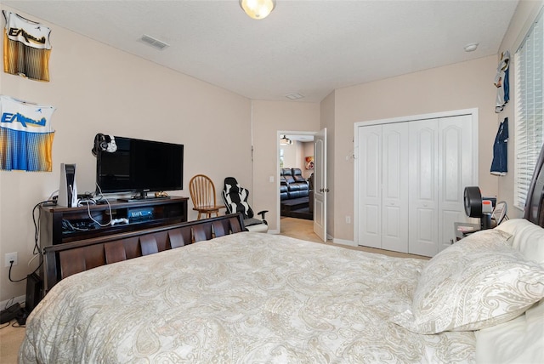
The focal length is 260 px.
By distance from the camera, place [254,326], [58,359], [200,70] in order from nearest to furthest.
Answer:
[254,326]
[58,359]
[200,70]

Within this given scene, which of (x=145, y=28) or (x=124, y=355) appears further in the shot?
(x=145, y=28)

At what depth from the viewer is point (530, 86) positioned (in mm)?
2006

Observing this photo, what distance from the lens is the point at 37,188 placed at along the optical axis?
250 cm

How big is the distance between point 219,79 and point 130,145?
73.5 inches

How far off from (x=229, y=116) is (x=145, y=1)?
248 centimetres

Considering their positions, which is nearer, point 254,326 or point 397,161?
point 254,326

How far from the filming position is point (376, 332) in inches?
32.6

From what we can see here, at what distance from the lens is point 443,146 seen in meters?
3.69

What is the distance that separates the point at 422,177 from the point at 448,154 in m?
0.46

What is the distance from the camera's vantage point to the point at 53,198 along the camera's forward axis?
8.21 feet

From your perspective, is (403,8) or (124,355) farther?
(403,8)

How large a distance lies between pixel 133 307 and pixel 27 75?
2753 millimetres

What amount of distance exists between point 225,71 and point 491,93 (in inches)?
141

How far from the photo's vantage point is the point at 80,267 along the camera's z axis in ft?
4.65

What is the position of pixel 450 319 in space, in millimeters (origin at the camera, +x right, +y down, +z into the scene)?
(550, 422, 786)

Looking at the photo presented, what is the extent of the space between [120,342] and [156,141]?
301cm

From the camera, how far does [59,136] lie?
2.63 metres

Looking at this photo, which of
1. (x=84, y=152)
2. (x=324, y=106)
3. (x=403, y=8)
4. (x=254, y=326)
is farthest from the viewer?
(x=324, y=106)

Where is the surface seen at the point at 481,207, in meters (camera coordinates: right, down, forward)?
(1.77, 0.21, 2.16)

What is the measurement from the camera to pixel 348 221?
4.49m

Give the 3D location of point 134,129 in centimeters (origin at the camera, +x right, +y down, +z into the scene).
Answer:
(-176, -67, 328)

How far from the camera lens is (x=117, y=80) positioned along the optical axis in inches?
122
